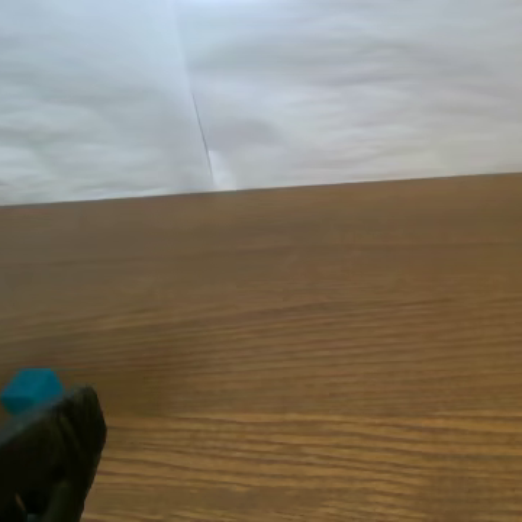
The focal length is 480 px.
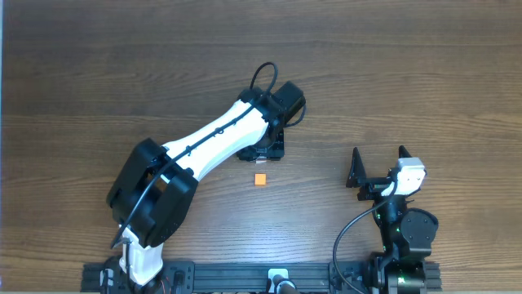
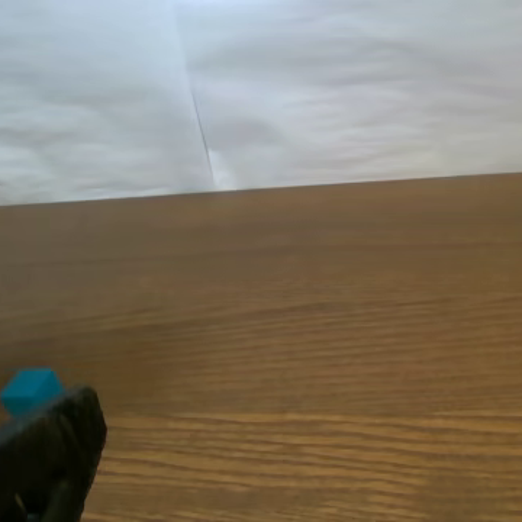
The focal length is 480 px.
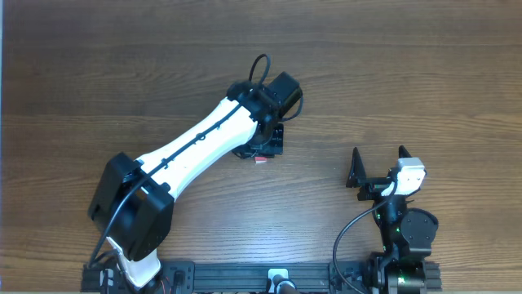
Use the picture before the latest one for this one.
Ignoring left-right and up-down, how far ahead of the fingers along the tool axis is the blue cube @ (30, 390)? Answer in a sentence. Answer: For the fingertips to be even with the blue cube @ (30, 390), the arm must advance 17.2 cm.
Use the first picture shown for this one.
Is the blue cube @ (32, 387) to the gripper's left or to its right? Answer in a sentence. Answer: Measured against the claw, the blue cube @ (32, 387) lies left.
